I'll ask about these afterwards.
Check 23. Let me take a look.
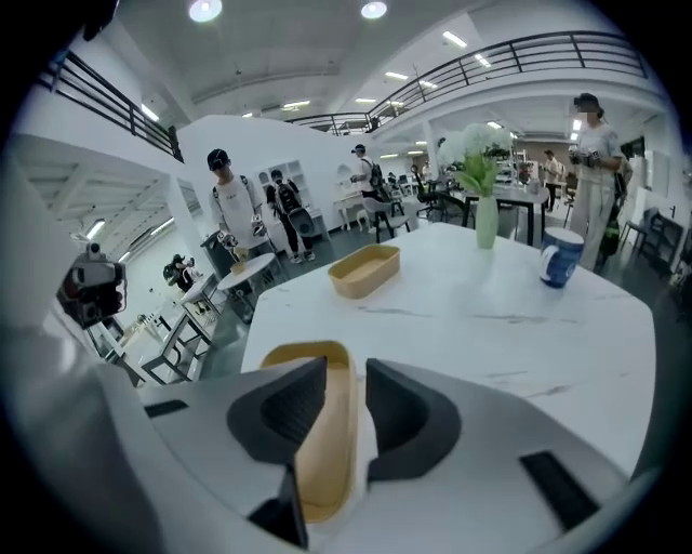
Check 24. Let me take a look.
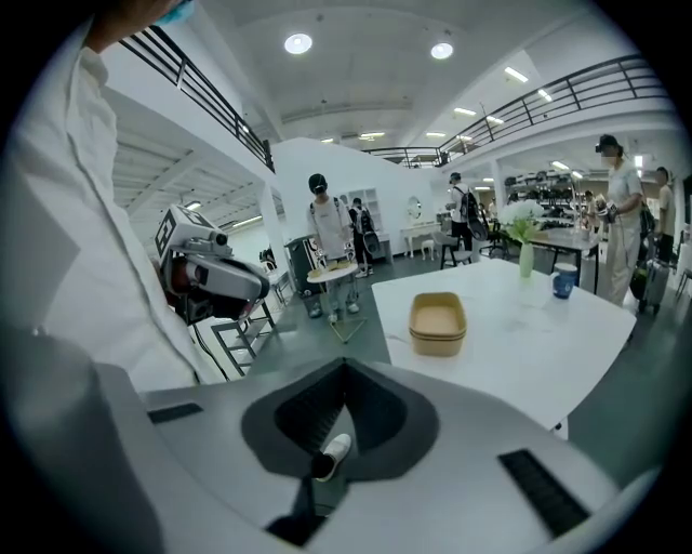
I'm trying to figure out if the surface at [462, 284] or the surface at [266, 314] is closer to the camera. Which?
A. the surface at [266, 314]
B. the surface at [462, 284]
B
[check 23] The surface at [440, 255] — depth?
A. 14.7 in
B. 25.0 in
A
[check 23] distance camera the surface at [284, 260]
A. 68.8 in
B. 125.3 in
B
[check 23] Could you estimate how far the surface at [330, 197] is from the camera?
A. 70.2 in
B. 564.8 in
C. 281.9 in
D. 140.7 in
D
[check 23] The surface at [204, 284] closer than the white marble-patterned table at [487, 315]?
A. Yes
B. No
B
